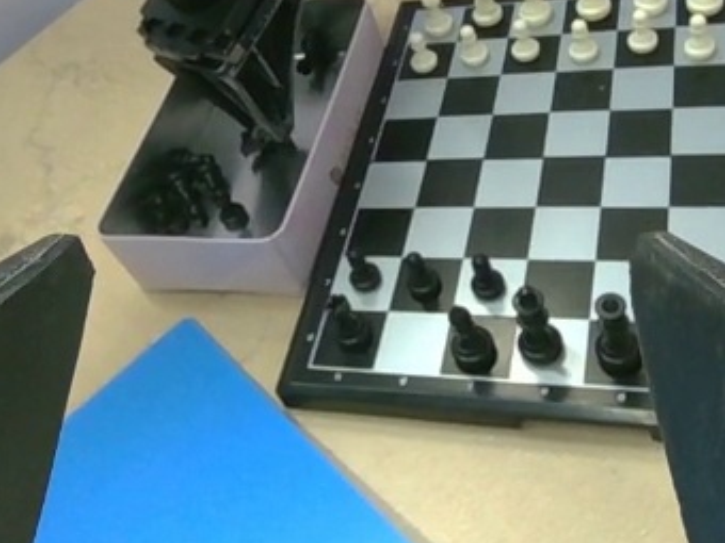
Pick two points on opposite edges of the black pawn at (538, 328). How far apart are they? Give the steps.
Actual span ≈ 3.3 cm
Edge pixels: (534, 289), (542, 365)
Apparent span = sqrt((542 - 534)^2 + (365 - 289)^2) = 76 px
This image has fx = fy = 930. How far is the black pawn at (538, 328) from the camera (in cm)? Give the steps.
Distance from the camera = focal length * actual span / apparent span = 930 * 3.3 / 76 = 40.4 cm
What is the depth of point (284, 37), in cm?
52.5
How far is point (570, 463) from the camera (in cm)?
38.3
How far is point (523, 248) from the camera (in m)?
0.443
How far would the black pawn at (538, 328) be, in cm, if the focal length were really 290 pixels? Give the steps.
Distance from the camera = focal length * actual span / apparent span = 290 * 3.3 / 76 = 12.6 cm
